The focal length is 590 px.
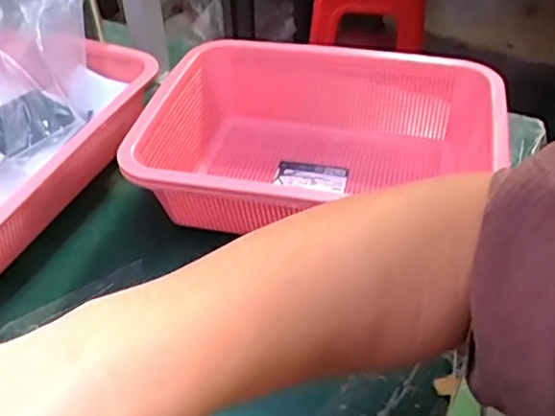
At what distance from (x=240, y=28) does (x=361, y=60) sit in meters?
1.219

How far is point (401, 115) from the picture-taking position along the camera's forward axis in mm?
613

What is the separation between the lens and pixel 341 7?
1.426 m

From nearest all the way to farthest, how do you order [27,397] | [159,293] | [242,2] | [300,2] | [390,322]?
1. [27,397]
2. [159,293]
3. [390,322]
4. [242,2]
5. [300,2]

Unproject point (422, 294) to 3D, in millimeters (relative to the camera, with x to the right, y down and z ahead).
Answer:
(60, 36, 248)

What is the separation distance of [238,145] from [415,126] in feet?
0.595

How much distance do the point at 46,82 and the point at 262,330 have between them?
45.5cm

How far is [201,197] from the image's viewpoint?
472mm

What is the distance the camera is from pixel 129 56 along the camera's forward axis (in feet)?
1.986

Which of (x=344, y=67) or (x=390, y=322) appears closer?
(x=390, y=322)

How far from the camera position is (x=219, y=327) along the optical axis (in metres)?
0.209

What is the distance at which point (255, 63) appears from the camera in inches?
23.27

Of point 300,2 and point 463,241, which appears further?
point 300,2

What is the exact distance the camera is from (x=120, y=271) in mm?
493

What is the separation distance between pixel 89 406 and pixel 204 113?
0.432m

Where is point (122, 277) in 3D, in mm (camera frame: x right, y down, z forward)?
(-128, 57, 488)

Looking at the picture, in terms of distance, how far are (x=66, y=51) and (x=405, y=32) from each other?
0.986 meters

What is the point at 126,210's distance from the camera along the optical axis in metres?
0.548

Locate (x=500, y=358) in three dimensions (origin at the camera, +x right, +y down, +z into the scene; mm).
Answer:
(95, 64, 251)

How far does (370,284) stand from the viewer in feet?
0.789

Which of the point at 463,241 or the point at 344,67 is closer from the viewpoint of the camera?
the point at 463,241

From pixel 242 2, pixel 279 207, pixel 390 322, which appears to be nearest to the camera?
pixel 390 322

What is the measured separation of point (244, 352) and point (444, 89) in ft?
1.425
